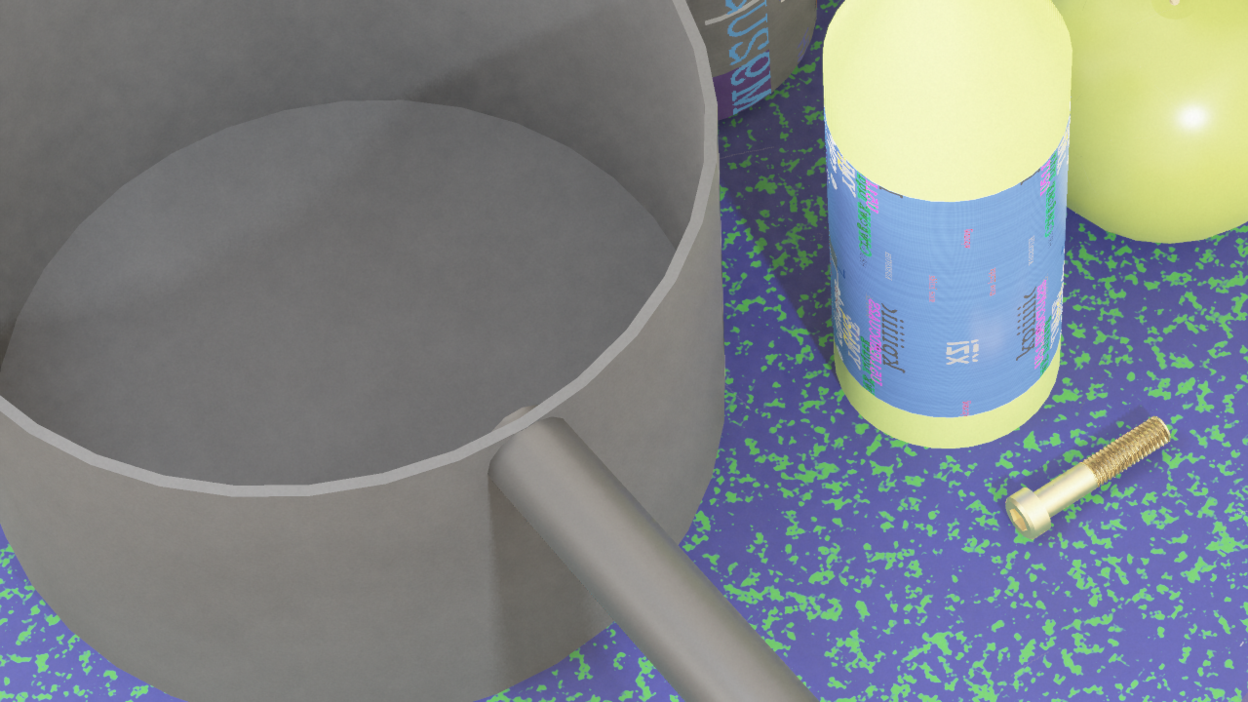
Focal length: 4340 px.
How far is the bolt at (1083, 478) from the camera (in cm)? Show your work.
Physical size ≈ 4.7 cm
Endpoints: (1012, 523), (1166, 427)
Size in the image = √((1166 - 1012)² + (523 - 427)²) = 181 px
Depth = focal length · physical size / size in the image = 4340 · 4.7 / 181 = 112.7 cm
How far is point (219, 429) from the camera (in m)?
1.13
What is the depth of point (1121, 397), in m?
1.12
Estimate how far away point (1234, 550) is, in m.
1.09
